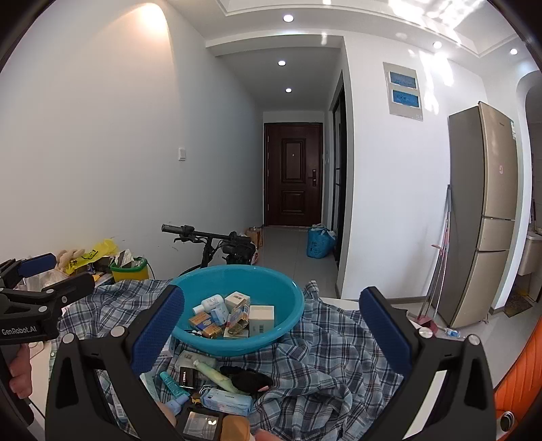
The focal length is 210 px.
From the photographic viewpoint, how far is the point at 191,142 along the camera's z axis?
1491 mm

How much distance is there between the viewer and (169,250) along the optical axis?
4.312 feet

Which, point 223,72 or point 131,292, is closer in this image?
point 131,292

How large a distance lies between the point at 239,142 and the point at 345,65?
1.715 m

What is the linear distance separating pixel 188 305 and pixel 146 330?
506 millimetres

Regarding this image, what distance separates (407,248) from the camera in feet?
4.891

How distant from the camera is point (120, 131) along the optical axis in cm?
77.4

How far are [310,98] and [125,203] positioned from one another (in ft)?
10.936

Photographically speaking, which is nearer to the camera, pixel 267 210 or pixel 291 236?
pixel 291 236

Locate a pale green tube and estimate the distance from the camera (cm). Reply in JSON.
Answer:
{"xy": [213, 371], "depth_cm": 30.2}

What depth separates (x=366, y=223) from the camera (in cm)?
151.4

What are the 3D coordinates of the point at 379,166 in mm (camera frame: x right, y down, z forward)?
(841, -457, 1388)

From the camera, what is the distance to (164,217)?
1.263 meters

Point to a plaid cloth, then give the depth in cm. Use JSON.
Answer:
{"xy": [325, 356], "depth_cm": 36.8}

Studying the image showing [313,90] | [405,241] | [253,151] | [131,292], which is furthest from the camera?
[253,151]

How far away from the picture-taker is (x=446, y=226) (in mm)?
1327

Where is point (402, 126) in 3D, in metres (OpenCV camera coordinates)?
(1.048, -0.791, 1.258)

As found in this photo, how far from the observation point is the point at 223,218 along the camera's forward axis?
2.310 m

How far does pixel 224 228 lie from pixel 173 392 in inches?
84.27

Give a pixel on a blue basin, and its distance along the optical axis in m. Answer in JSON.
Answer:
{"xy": [291, 322], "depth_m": 0.368}
